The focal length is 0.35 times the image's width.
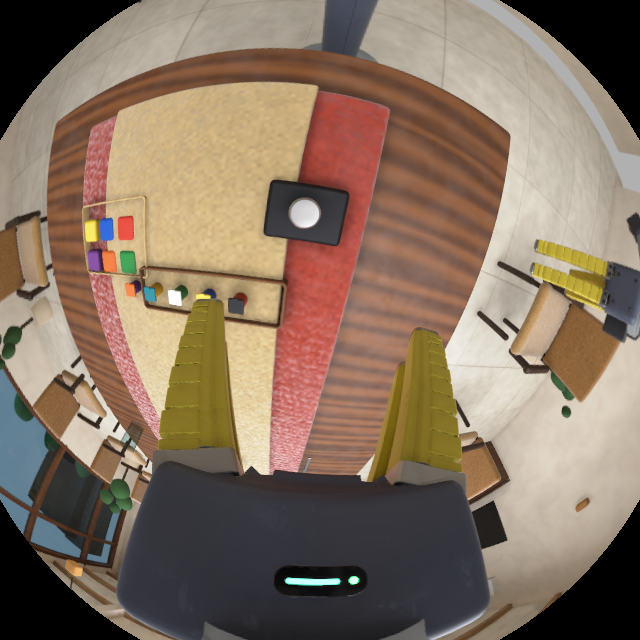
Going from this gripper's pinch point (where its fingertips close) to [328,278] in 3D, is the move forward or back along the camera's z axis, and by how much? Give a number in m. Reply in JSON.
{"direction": "forward", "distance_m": 0.227}

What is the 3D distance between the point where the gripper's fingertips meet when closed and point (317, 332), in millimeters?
281

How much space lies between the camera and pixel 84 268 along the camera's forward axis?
13.29 inches

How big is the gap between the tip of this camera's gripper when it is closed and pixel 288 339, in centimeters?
29.4

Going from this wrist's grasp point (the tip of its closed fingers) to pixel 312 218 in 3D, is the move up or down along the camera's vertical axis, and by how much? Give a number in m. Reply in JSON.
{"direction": "up", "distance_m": 0.150}

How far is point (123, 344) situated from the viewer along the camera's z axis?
1.411 feet

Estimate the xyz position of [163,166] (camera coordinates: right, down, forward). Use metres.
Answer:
(-0.262, -0.257, 0.240)

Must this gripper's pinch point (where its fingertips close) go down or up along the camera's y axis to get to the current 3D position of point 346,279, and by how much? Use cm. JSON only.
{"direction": "up", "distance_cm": 8.4}

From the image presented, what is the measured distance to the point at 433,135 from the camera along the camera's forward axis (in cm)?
26.1

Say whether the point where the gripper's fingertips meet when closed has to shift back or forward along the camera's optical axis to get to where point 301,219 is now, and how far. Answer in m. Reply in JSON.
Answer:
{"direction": "forward", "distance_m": 0.128}

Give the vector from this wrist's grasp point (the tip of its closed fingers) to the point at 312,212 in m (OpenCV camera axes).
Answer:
(-0.008, -0.157, 0.124)

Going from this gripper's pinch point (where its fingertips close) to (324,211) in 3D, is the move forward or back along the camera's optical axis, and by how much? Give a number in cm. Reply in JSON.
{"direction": "forward", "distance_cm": 14.9}

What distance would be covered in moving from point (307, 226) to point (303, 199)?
3.8 cm

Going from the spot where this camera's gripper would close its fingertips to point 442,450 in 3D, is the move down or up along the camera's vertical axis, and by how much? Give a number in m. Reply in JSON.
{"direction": "down", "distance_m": 0.030}

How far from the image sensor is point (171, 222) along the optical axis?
0.292m

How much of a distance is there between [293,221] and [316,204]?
0.039m

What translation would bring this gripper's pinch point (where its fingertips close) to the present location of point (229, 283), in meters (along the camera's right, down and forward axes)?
(-0.153, -0.077, 0.209)

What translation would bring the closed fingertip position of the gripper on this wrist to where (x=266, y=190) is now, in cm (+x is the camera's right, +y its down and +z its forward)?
(-7.7, -20.7, 13.8)

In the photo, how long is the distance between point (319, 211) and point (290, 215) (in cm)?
3.9

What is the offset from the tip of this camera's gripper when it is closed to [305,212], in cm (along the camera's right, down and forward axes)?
(-1.7, -15.7, 12.4)
